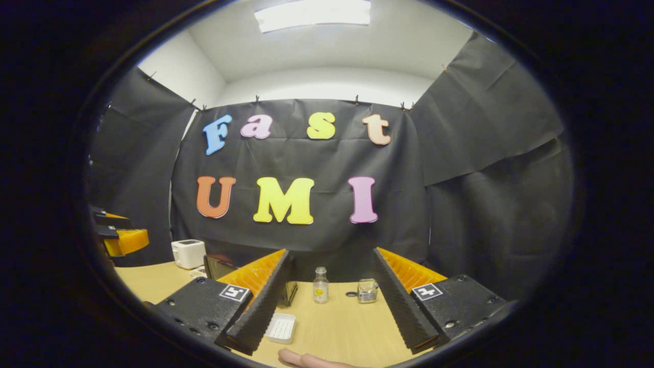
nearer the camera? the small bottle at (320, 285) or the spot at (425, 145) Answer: Pretty sure it's the small bottle at (320, 285).
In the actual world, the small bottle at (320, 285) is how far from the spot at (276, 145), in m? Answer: About 0.917 meters apart.
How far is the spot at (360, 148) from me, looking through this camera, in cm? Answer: Estimated at 99.7 centimeters.
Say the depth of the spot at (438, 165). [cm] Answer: I'd say 80.1 centimeters.
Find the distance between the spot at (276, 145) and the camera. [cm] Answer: Approximately 98.7 centimeters.
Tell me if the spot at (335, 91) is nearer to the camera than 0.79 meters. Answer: no
